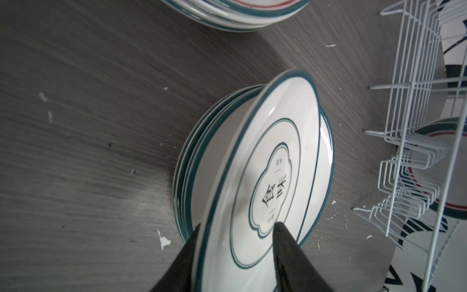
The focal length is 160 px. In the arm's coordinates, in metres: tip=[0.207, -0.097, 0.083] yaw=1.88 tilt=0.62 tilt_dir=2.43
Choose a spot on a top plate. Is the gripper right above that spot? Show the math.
Top plate: at (268, 177)
Where the gripper would land: (199, 186)
Offset right in the image ≈ 0.037 m
Offset up in the image ≈ 0.020 m
Image right, in the arm's axes = (cos(yaw), sin(yaw)) = (cos(1.88), sin(1.88)) = (-0.304, 0.953)
Image up, in the arm's axes = (-sin(yaw), cos(yaw)) = (-0.953, -0.304)
Move = offset right × image right + offset up × image up = 0.037 × (-0.304, 0.953) + 0.020 × (-0.953, -0.304) = (-0.030, 0.029) m
Goal = tip + move = (0.207, -0.097) + (-0.030, 0.029) = (0.177, -0.068) m
Length of the move = √((-0.030)² + 0.029²) = 0.042 m
Lined up (within 0.02 m)? 0.042 ≥ 0.02, so no
